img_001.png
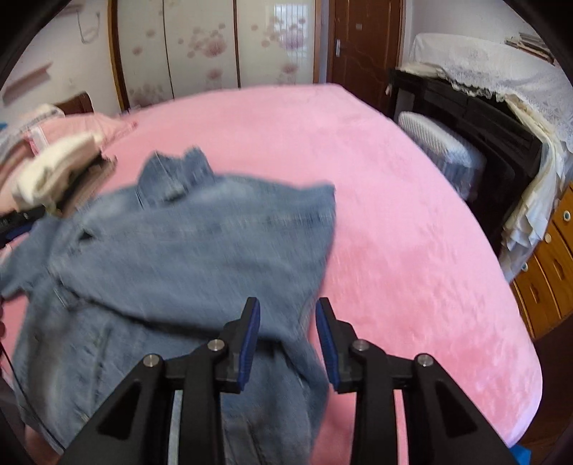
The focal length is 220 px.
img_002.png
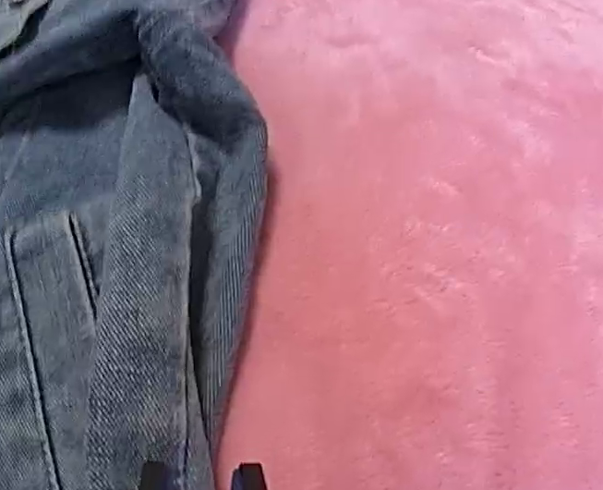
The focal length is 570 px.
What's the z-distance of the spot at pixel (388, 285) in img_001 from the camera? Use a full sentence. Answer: Relative to the camera, the spot at pixel (388, 285) in img_001 sits at a depth of 217 millimetres.
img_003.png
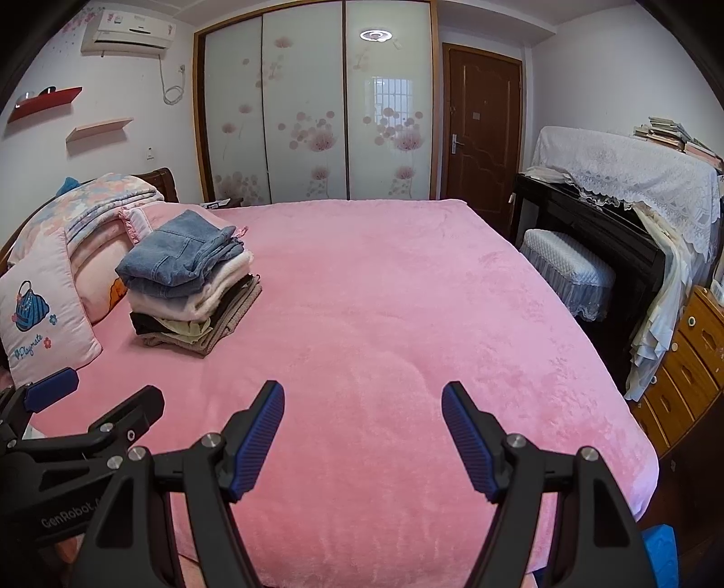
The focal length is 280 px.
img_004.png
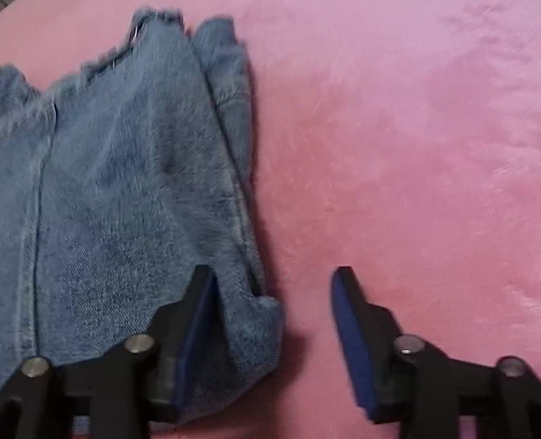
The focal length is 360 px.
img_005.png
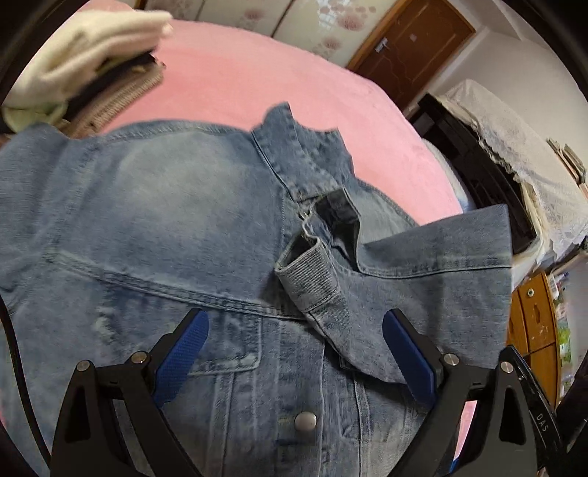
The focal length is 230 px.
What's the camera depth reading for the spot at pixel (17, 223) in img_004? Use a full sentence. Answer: Relative to the camera, the spot at pixel (17, 223) in img_004 sits at a depth of 171 millimetres.
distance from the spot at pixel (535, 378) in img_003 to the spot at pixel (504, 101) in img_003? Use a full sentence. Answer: From the spot at pixel (535, 378) in img_003 to the spot at pixel (504, 101) in img_003 it is 3057 millimetres.
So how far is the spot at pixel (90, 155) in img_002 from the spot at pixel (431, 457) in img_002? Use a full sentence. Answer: Going straight from the spot at pixel (90, 155) in img_002 to the spot at pixel (431, 457) in img_002 covers 149 millimetres.
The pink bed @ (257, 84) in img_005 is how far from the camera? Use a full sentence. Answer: Judging by eye, the pink bed @ (257, 84) in img_005 is 394 millimetres from the camera.
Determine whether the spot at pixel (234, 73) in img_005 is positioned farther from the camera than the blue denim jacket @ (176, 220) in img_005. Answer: Yes.
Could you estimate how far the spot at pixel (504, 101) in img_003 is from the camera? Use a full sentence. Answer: Looking through the camera, the spot at pixel (504, 101) in img_003 is about 2006 millimetres away.
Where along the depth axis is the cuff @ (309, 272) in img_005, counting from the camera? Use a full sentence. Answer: The scene depth at the cuff @ (309, 272) in img_005 is 172 millimetres.
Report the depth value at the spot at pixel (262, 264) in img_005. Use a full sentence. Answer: The depth of the spot at pixel (262, 264) in img_005 is 193 millimetres.
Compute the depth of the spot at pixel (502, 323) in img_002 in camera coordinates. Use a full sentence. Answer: The spot at pixel (502, 323) in img_002 lies at roughly 150 millimetres from the camera.
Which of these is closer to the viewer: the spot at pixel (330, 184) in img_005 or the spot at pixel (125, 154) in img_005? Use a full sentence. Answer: Measured from the camera, the closer of the spot at pixel (330, 184) in img_005 and the spot at pixel (125, 154) in img_005 is the spot at pixel (125, 154) in img_005.
